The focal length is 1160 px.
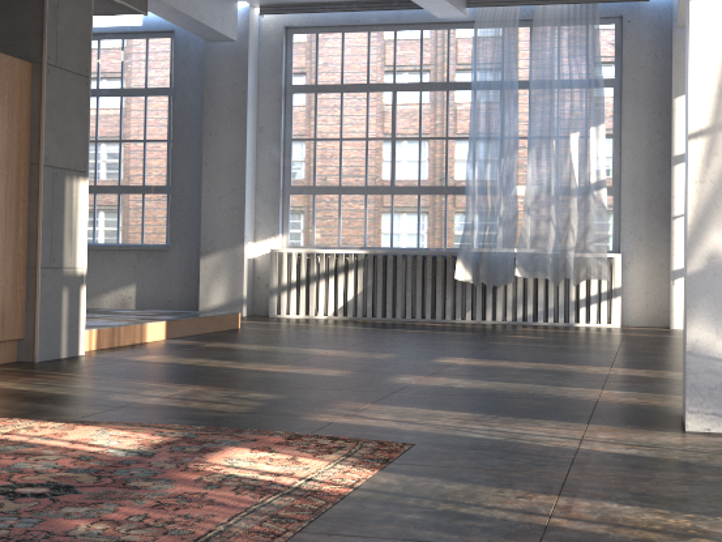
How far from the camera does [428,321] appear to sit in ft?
46.2

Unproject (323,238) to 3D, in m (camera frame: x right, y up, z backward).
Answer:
(-0.48, 0.42, -14.74)

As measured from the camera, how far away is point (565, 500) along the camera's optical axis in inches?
140

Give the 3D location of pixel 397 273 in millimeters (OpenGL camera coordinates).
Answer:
(450, -29, -14173)

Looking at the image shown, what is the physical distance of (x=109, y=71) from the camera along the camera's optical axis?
50.7 feet

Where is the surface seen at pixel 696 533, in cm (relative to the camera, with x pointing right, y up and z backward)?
(91, -71, -315)

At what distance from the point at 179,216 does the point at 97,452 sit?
11.2 metres

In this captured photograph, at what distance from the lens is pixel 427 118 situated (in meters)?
14.4

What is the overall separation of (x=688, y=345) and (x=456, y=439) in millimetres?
1162

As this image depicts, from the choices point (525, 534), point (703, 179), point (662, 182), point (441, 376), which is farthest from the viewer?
point (662, 182)

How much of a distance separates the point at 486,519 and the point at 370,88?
1169cm

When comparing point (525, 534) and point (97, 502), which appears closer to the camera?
point (525, 534)

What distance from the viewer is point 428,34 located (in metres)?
14.4

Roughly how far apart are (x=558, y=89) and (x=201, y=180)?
477 centimetres

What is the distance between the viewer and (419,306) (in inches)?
555

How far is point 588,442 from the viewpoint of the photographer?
4739mm

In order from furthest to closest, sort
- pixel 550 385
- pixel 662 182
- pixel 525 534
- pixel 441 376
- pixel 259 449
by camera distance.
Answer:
pixel 662 182 → pixel 441 376 → pixel 550 385 → pixel 259 449 → pixel 525 534

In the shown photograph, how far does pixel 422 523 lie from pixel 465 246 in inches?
415

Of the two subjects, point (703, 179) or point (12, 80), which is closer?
point (703, 179)

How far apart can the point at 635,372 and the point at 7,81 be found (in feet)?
15.2

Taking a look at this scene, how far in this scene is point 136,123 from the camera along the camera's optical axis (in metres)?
15.4

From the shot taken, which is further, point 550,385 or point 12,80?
point 12,80

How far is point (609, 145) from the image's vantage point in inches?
546
